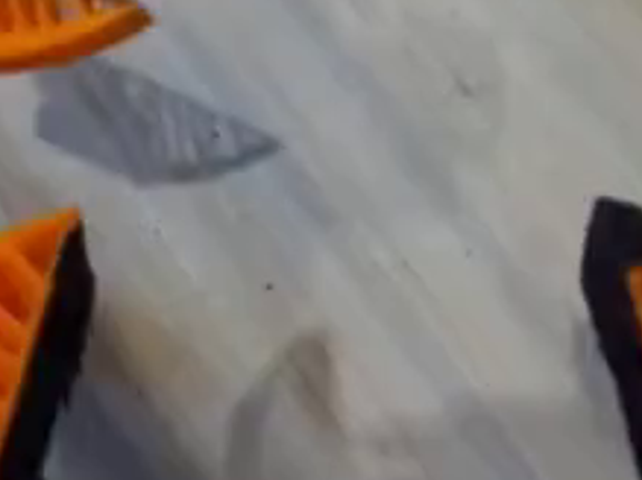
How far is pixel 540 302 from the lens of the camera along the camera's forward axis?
43.1cm

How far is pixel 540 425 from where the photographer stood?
16.87 inches

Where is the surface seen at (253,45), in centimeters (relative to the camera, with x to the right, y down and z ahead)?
(-2.9, -8.3, 45.1)

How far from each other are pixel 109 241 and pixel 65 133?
0.05m

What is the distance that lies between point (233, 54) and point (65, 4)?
17.3cm

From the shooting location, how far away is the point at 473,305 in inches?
17.10

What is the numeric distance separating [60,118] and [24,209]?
4.2cm

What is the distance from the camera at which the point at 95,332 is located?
1.484 ft

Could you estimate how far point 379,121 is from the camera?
1.452ft

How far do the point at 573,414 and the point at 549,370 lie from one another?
0.063ft

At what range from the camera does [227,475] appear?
44.2cm

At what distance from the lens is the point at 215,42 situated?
0.45 metres

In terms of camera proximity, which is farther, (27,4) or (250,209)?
(250,209)

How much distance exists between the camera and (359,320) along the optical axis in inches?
17.30

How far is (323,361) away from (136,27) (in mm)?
192

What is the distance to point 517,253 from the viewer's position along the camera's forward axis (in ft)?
1.42

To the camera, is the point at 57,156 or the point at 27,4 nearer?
the point at 27,4

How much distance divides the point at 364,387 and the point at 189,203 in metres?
0.11

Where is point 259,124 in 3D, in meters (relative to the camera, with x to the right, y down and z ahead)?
(-0.026, -0.049, 0.449)

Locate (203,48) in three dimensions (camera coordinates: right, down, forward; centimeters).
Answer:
(-5.0, -8.2, 45.3)
